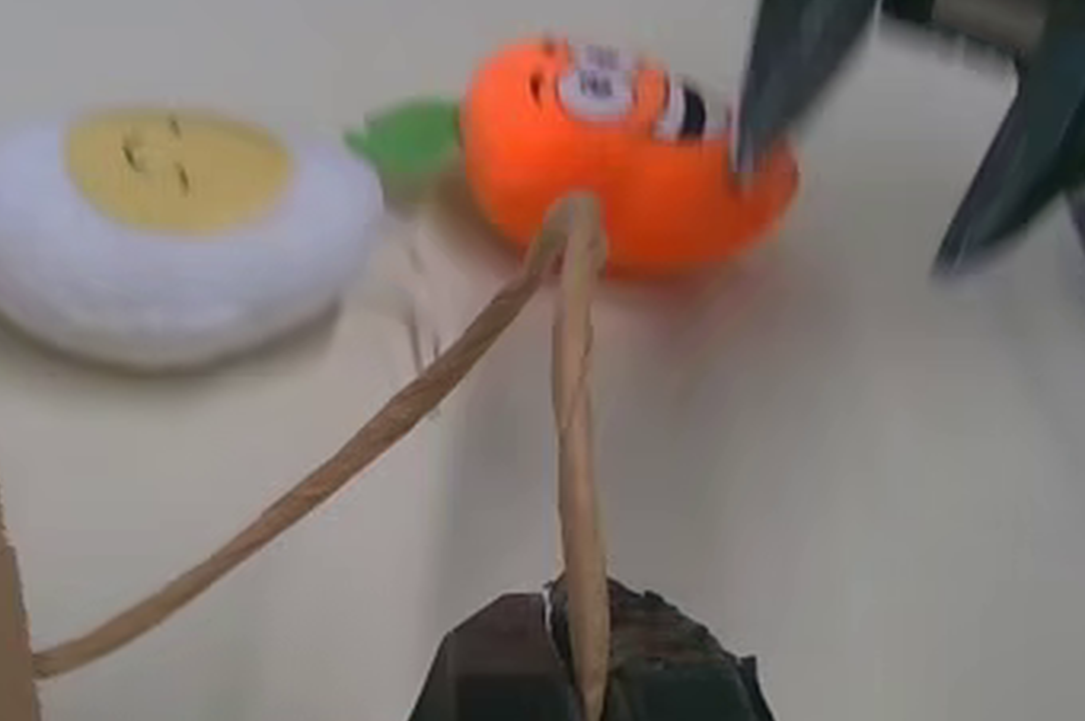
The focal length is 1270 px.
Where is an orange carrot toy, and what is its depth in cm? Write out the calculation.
Location: (623, 132)
Edges: (459, 120), (784, 214)
Size in the image = √((784 - 459)² + (214 - 120)²) = 338 px
True size ≈ 8.5 cm
Depth = focal length · true size / size in the image = 1270 · 8.5 / 338 = 31.9 cm
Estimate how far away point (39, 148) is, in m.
0.274
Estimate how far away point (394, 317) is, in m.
0.314
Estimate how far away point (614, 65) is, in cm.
30.6
